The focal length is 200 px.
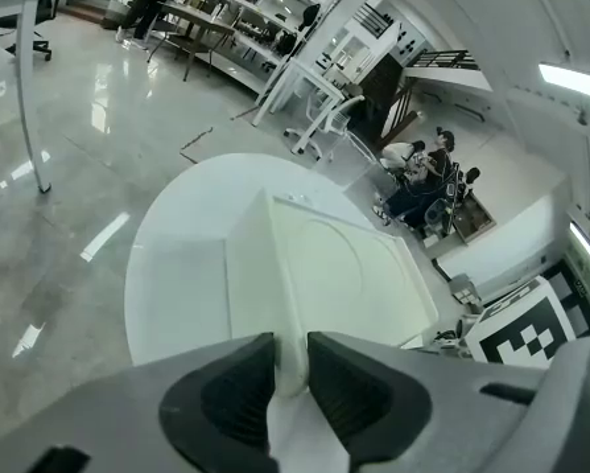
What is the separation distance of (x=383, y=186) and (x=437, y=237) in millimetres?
1331

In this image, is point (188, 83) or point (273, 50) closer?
point (188, 83)

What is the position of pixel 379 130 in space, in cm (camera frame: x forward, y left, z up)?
(498.8, -236.8, 296.1)

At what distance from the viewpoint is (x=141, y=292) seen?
0.137 metres

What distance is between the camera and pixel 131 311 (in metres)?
0.125

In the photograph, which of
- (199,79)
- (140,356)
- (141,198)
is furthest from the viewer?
(199,79)

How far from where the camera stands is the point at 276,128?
2.211 meters

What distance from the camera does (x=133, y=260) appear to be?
0.144 meters

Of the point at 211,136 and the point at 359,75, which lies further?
the point at 359,75

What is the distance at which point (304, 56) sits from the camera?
2.201 meters

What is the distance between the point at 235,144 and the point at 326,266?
1.694 m

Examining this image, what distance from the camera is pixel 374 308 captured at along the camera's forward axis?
0.145 meters

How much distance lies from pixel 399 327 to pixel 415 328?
29 mm

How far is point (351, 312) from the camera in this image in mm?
132

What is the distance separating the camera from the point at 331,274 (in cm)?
13.8

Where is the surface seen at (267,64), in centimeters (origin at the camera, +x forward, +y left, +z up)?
(270.6, 43.8, 287.9)

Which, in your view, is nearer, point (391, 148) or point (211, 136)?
point (211, 136)

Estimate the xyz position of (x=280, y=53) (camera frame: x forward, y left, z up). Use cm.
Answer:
(196.2, 16.0, 226.9)

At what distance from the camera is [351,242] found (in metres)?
0.162

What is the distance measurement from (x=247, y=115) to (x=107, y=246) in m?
1.924

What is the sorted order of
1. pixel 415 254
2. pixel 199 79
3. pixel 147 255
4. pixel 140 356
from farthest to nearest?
pixel 415 254 > pixel 199 79 > pixel 147 255 > pixel 140 356

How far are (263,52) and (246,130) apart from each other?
3.974ft

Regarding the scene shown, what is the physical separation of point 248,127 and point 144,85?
106.8cm
